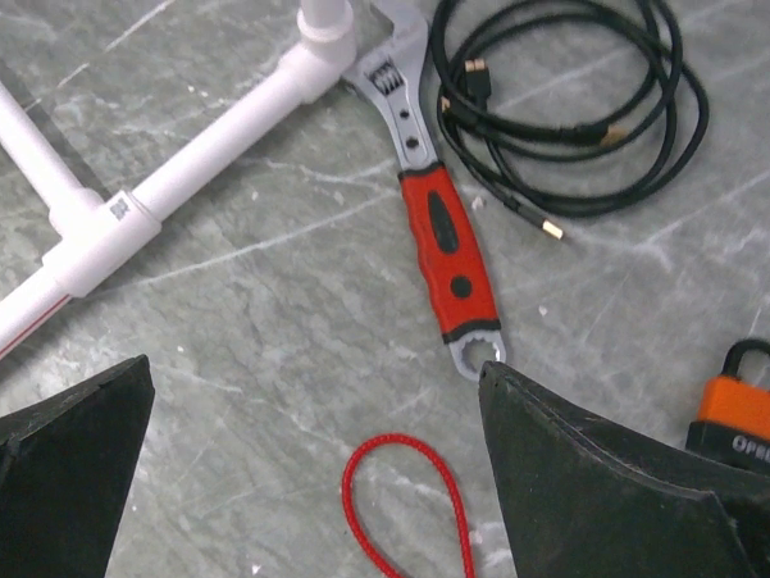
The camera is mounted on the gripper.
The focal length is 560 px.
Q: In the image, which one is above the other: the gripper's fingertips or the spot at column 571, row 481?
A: the gripper's fingertips
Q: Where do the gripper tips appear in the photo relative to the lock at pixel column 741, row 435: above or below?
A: above
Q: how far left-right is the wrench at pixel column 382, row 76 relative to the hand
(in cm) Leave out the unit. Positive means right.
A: +3.6
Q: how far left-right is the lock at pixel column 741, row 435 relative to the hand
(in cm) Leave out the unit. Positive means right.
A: +21.4
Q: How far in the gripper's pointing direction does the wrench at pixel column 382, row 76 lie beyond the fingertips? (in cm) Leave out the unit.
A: 25.9
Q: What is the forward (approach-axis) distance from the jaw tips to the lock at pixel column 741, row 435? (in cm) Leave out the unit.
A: 5.0
